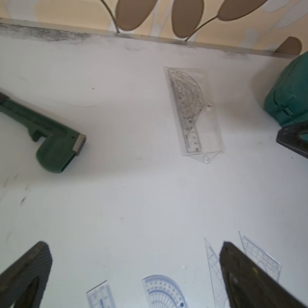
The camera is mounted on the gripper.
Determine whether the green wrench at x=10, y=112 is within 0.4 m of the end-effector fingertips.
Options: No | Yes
Yes
